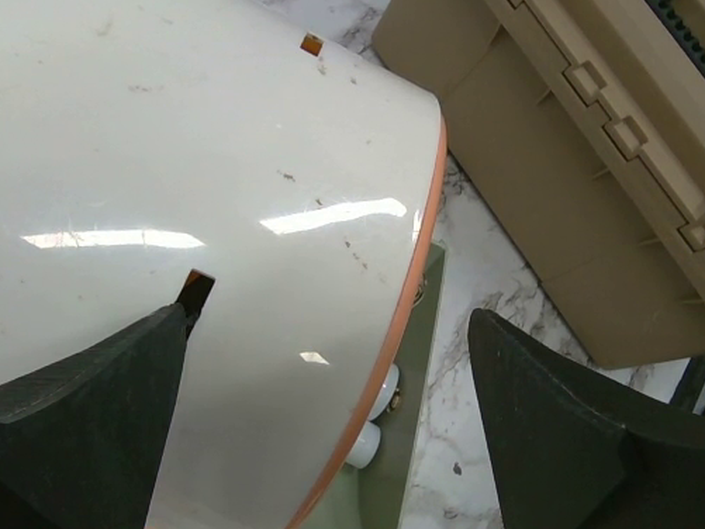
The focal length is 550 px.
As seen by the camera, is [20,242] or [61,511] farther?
[20,242]

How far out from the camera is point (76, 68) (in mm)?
156

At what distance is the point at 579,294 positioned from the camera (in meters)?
0.513

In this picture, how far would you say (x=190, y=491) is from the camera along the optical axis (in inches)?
6.65

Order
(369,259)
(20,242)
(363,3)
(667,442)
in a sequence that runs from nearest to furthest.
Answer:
(667,442) < (20,242) < (369,259) < (363,3)

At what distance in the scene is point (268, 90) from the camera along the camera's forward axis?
179 mm

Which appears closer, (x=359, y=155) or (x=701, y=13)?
(x=359, y=155)

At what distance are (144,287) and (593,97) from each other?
35.7 centimetres

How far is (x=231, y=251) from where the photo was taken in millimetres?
157

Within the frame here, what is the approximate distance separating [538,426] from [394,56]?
507 mm

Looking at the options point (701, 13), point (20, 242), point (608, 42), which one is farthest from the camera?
point (701, 13)

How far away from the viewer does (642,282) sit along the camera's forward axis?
17.85 inches

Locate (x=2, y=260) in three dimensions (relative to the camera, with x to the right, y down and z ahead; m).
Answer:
(-0.090, -0.001, 0.140)

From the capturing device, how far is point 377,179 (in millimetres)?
180

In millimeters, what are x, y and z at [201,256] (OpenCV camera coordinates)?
(-42, -2, 154)

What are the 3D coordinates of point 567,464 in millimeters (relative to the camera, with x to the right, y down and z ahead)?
(33, 30, 84)

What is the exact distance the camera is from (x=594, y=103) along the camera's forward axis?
0.394 meters

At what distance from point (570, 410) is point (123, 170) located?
0.420 ft

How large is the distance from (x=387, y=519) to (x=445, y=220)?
292 mm

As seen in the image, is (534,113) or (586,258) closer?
(534,113)

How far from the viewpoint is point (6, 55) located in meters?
0.149

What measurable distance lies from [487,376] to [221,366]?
0.241 feet

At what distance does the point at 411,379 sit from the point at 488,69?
0.275 meters
